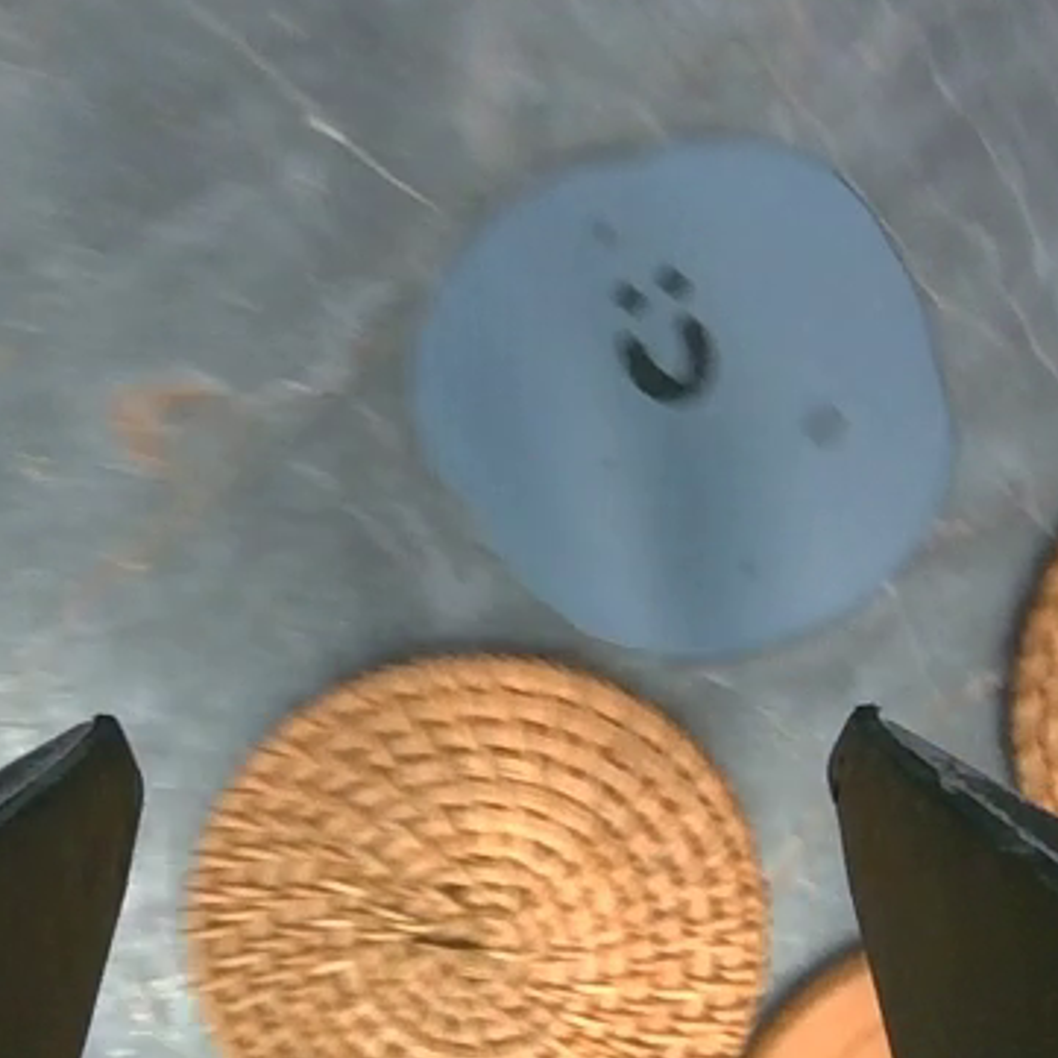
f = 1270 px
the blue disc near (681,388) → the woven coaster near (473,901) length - 9.3 cm.
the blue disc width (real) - 8.4 cm.
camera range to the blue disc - 20.9 cm.
